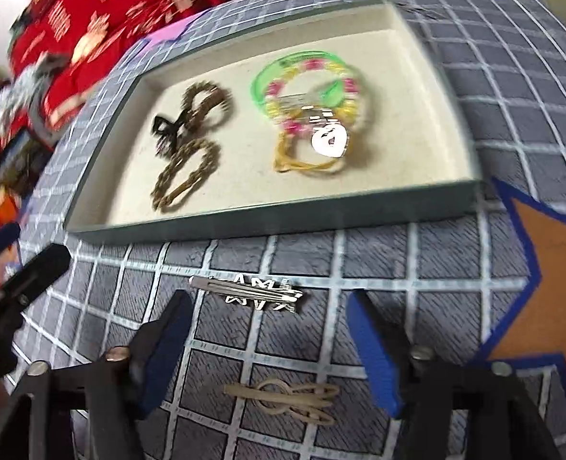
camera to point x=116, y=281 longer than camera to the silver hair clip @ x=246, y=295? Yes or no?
Yes.
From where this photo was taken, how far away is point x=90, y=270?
The camera is 8.5 inches from point x=90, y=270.
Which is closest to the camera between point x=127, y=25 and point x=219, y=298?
Should be point x=219, y=298.
